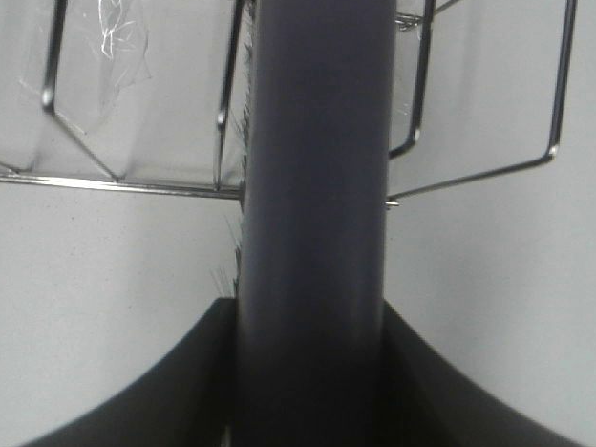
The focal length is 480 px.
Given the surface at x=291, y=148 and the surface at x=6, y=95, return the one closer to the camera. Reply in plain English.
The surface at x=291, y=148 is closer to the camera.
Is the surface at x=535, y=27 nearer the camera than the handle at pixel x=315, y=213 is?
no
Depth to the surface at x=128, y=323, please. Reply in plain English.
19.8 cm, roughly.
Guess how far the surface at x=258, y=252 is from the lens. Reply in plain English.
That's 9.9 cm.
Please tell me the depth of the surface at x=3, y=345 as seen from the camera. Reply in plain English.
Maybe 19.0 cm.
